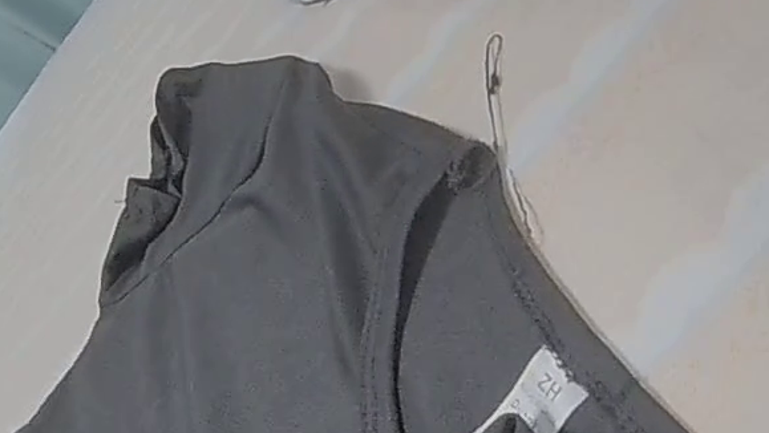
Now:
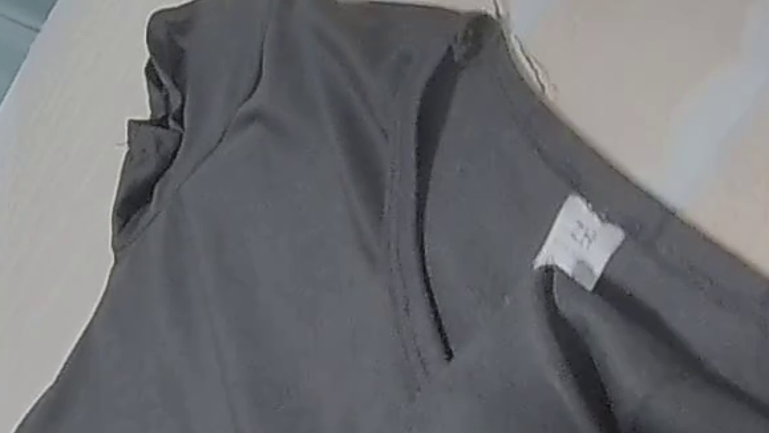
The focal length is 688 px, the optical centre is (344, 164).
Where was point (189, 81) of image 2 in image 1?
[192, 148]
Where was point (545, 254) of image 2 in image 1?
[509, 402]
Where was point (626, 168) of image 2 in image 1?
[598, 328]
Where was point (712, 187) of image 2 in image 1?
[676, 364]
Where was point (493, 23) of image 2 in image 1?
[490, 154]
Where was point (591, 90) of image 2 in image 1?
[575, 243]
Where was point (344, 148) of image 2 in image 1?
[334, 254]
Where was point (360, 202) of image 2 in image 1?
[343, 312]
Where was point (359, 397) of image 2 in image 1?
out of view
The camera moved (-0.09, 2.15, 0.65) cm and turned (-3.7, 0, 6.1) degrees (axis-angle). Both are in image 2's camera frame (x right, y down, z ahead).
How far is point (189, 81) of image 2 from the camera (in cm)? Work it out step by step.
Same point in image 1: (192, 148)
Lens distortion: small
With the camera's turn undone = (192, 148) rotated by (3.7, 0, -6.1) degrees = (188, 120)
Disparity in y = 120 − 81 = 39 px
Pixels from centre = 120 − 164 = -44 px
Depth = (focal length × move down − pixels from centre × move ahead) ÷ disparity = (688 × 2.15 − (-44) × 0.65) ÷ 39 = (1479.2 − (-28.6)) ÷ 39 = 1507.8 ÷ 39 = 38.7 cm
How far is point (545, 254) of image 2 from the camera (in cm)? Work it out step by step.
Same point in image 1: (509, 402)
Lens distortion: too large to triangulate
Depth ≈ 16.0 cm
